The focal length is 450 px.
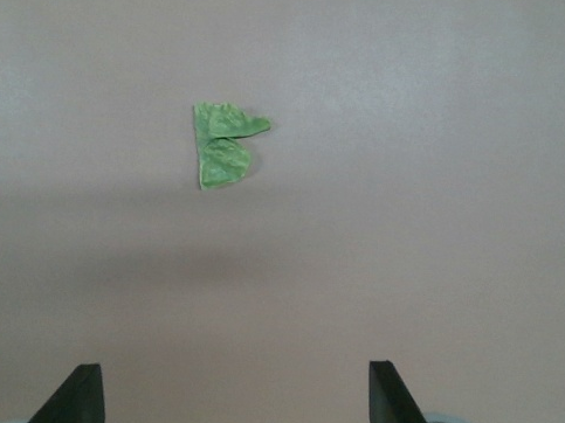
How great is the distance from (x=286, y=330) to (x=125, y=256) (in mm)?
234

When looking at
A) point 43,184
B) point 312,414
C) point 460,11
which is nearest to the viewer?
point 460,11

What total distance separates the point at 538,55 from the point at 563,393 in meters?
0.440

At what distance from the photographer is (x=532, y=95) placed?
21.47 inches

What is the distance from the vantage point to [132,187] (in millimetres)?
576

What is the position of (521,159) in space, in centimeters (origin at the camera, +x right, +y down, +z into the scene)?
(29.2, -6.4, 56.0)

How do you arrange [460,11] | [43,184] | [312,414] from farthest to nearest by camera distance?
[312,414] > [43,184] > [460,11]

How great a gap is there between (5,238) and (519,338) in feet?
2.279

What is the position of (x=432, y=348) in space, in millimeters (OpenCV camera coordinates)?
(198, 182, 607)

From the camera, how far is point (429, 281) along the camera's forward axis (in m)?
0.590

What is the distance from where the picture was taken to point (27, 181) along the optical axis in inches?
22.70

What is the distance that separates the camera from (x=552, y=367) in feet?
1.997

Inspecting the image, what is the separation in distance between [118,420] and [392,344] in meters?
0.397

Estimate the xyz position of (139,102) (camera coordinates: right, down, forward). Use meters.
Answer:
(-0.178, -0.137, 0.556)

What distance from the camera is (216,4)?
53.3cm

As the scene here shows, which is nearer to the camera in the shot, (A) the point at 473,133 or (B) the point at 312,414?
(A) the point at 473,133

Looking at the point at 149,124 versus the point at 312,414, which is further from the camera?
the point at 312,414

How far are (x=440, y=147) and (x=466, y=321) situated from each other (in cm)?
23.1

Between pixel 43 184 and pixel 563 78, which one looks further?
pixel 43 184

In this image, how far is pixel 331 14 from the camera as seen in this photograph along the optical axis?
0.533m

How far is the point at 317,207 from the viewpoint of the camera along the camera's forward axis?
0.576 meters

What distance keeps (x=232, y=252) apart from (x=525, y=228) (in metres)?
0.372

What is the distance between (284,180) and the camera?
57.1 cm
